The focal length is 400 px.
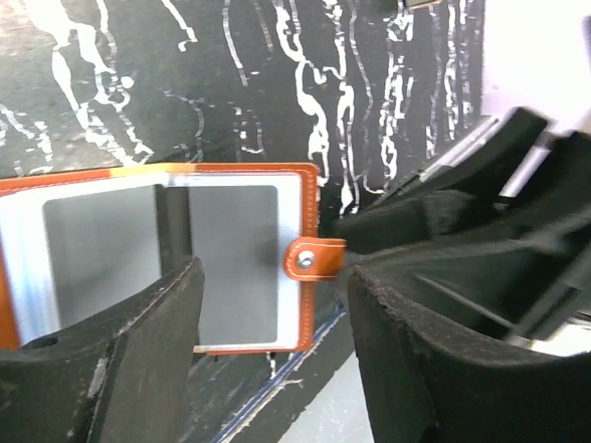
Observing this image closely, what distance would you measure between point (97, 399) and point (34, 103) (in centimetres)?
12.5

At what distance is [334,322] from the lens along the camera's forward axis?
13.37 inches

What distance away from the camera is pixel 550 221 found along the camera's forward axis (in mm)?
154

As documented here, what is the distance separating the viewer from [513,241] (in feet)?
0.529

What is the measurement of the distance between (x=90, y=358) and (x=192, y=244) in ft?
0.423

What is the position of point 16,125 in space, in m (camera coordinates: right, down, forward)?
(-0.103, -0.036, 0.139)

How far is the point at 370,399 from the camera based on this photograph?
0.388ft

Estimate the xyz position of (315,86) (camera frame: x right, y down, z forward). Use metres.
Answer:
(0.013, -0.092, 0.269)

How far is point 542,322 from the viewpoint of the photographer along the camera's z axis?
17.9cm

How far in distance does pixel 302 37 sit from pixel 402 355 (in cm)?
22.1

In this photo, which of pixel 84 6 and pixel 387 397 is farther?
pixel 84 6

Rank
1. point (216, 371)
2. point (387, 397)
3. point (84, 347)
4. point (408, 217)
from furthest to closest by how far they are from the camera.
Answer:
point (216, 371), point (408, 217), point (387, 397), point (84, 347)

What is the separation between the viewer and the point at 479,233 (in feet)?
0.557

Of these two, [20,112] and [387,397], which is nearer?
[387,397]

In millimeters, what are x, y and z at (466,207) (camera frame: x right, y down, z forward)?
(90, -7, 211)

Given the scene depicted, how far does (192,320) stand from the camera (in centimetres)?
13.5

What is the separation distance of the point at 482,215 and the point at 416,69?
0.736ft

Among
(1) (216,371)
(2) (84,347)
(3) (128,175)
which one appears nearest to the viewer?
(2) (84,347)

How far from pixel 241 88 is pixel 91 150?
0.092 metres

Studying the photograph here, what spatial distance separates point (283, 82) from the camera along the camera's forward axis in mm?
245

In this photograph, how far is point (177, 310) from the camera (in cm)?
11.7

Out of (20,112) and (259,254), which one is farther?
(259,254)

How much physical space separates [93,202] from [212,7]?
11.6 centimetres
